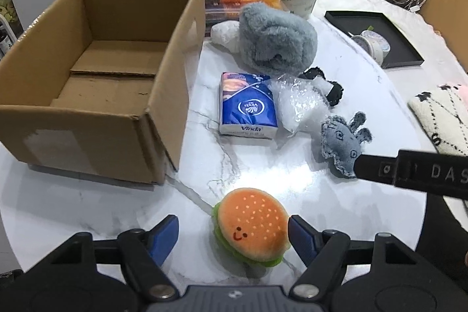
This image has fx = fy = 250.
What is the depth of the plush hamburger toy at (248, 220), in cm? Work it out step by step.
Actual size ≈ 5.8 cm
Edges: (223, 198), (283, 253)
Size in the image = sqrt((283 - 223)^2 + (253 - 198)^2) = 81 px
Distance from the camera = focal length * actual size / size in the image = 250 * 5.8 / 81 = 17.9 cm
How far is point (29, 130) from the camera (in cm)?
12.2
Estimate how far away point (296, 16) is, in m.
0.233
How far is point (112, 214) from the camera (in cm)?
18.3
